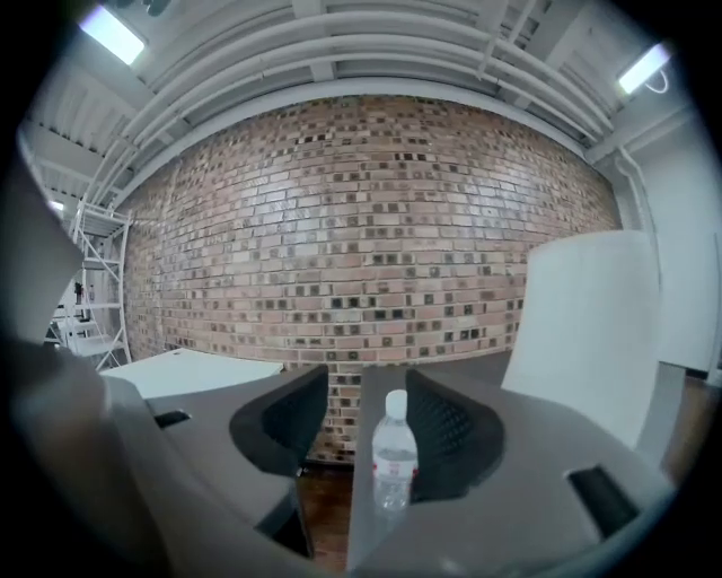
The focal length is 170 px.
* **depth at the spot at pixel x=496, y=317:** 70.9 cm
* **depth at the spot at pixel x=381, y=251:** 73.5 cm
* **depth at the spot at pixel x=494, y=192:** 71.9 cm
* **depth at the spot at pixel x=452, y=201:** 72.7 cm
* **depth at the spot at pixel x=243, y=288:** 75.7 cm
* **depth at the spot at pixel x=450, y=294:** 72.0 cm
